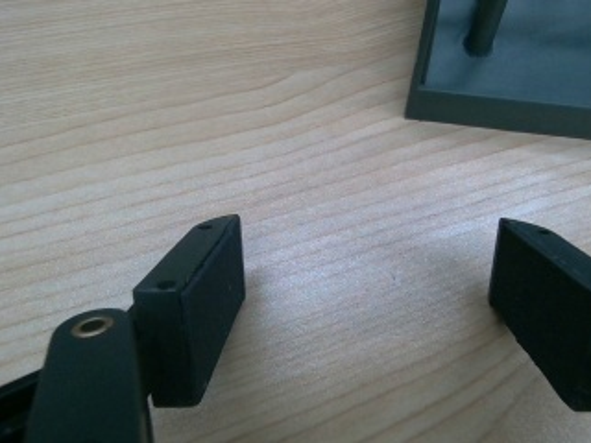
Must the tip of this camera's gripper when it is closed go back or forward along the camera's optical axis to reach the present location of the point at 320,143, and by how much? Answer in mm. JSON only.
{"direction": "forward", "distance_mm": 21}

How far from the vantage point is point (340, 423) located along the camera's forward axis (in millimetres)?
92

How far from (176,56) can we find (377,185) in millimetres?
94

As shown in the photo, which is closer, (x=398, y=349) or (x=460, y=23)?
(x=398, y=349)

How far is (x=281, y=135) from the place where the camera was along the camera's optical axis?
0.445 feet

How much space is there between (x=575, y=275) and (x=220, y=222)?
2.73 inches

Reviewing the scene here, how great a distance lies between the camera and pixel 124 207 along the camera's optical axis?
0.411 ft

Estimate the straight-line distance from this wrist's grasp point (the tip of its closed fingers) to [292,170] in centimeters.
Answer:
3.5

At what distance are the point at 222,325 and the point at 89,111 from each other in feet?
0.34

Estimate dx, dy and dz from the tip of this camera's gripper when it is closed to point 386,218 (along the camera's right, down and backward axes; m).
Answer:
(0.008, -0.008, -0.006)

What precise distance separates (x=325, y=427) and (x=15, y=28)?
0.19 metres

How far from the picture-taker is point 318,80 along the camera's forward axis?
147 millimetres

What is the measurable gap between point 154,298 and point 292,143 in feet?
0.26

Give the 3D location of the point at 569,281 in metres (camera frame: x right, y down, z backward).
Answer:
(0.044, 0.010, -0.060)

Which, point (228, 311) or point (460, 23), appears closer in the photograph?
point (228, 311)

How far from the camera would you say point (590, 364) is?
0.06 m

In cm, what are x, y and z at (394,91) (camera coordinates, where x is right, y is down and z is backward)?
(3.6, -4.7, -14.3)

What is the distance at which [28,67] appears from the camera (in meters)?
0.16

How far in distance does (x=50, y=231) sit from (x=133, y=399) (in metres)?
0.09

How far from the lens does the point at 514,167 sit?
125 millimetres

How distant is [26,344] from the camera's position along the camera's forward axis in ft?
0.35

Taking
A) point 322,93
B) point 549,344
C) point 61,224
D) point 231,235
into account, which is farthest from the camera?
point 322,93

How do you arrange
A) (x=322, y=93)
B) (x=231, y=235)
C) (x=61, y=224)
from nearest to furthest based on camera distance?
1. (x=231, y=235)
2. (x=61, y=224)
3. (x=322, y=93)

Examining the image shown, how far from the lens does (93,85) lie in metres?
0.15

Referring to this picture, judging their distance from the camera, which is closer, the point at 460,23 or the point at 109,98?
the point at 460,23

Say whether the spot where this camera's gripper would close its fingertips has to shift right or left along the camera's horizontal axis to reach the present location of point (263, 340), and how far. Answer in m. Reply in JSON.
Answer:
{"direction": "left", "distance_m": 0.028}

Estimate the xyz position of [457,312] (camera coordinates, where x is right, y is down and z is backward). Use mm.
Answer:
(43, 24, -103)
